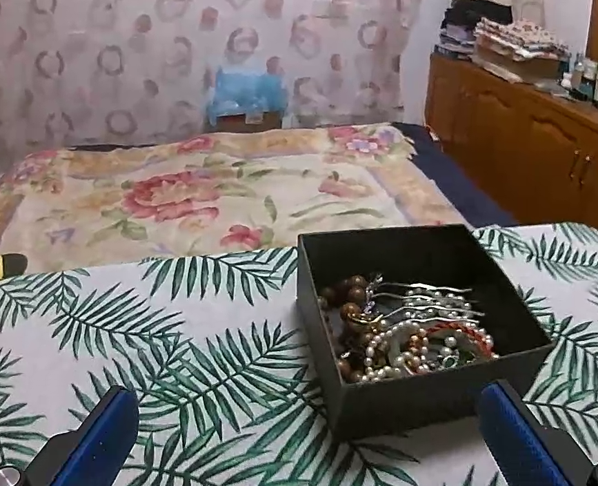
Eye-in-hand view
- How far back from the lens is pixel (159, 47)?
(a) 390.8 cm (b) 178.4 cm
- (b) 178.4 cm
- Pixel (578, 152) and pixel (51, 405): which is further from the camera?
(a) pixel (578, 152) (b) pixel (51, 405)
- (a) pixel (578, 152)
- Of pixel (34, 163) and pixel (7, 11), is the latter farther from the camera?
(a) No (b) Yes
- (b) Yes
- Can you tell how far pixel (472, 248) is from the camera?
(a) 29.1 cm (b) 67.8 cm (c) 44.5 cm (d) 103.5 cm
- (a) 29.1 cm
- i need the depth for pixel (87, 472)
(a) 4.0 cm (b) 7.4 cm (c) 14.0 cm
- (b) 7.4 cm
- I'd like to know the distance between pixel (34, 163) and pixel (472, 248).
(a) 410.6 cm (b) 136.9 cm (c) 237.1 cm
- (b) 136.9 cm
